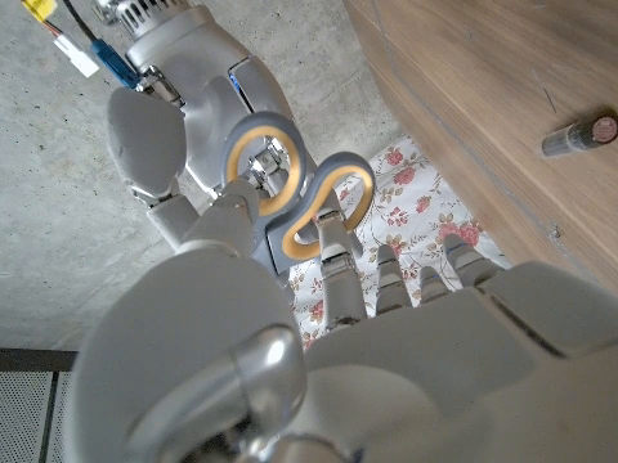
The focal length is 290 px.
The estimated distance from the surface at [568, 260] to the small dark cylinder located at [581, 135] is 22.4 centimeters.
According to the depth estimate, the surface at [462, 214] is 67.9 centimeters from the camera.
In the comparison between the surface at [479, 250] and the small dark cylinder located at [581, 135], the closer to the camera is the small dark cylinder located at [581, 135].
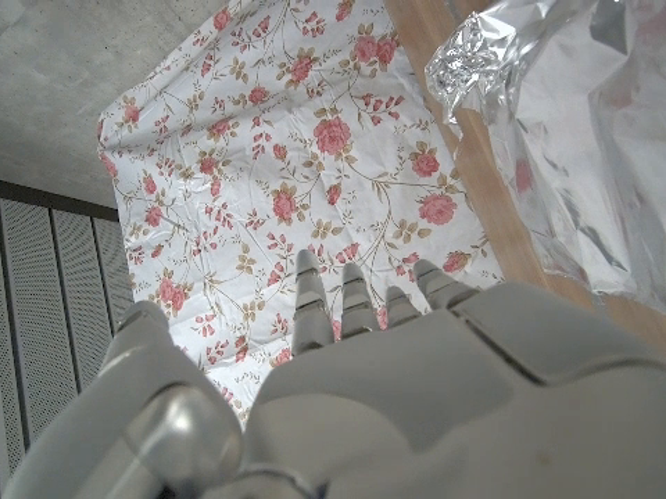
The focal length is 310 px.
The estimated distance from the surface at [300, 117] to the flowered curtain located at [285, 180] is 14.2 centimeters.
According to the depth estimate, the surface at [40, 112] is 100.2 centimeters from the camera.
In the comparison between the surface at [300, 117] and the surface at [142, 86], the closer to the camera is the surface at [300, 117].
